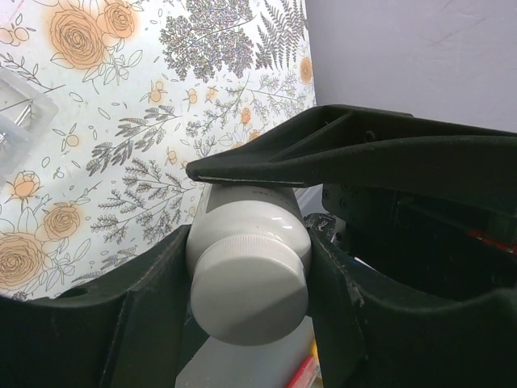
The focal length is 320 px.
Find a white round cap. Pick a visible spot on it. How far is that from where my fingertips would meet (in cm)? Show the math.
Where the fingertips would meet: at (249, 235), depth ≈ 14.9 cm
White round cap: at (248, 294), depth ≈ 10.5 cm
Ahead = object depth − fingertip depth = 10.5 − 14.9 = -4.4 cm
Right of the fingertips ≈ 0.0 cm
Down from the fingertips ≈ 1.4 cm
Total distance = √(ahead² + right² + down²) = √((-4.4)² + 0.0² + 1.4²) = 4.6 cm
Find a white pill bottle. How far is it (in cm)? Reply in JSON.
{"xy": [248, 242], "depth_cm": 10.4}
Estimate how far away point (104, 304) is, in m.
0.061
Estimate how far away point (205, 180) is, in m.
0.135
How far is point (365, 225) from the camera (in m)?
0.162
